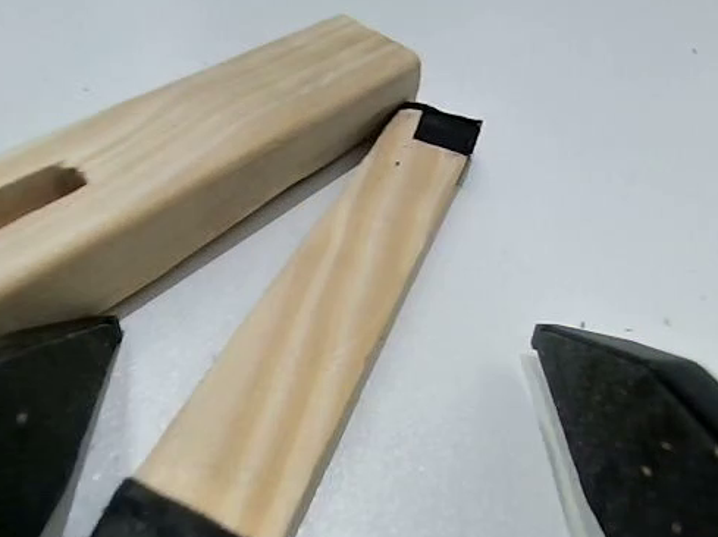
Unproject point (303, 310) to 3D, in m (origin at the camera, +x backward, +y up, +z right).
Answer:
(-0.092, -0.009, -0.012)

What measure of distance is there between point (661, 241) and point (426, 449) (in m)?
0.09

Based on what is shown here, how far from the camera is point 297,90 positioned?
0.11 metres

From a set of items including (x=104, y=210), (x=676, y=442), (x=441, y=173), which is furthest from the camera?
(x=441, y=173)

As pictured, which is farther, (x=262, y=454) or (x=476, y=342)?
(x=476, y=342)

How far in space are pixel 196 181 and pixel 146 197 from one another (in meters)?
0.01

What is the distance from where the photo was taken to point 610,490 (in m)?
0.07

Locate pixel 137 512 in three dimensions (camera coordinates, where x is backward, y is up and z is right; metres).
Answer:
(-0.067, -0.039, -0.036)

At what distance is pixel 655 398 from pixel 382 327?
0.05m

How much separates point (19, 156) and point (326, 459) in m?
0.09

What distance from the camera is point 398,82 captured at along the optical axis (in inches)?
5.09

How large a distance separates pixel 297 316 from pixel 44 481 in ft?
0.17

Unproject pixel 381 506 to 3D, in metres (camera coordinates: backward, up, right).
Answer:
(-0.083, -0.046, 0.004)

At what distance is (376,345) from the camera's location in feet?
0.30

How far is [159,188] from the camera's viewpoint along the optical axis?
91 mm

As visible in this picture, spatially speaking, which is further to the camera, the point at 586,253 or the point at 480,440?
the point at 586,253

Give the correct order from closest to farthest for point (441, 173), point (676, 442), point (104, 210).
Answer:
point (676, 442) < point (104, 210) < point (441, 173)

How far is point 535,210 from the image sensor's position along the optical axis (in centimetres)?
13.1

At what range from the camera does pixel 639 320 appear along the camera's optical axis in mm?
115

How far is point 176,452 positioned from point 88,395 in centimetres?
2.0

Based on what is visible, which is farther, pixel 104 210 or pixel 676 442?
pixel 104 210

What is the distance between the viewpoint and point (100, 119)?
0.330 feet

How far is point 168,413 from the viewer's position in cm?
8.7
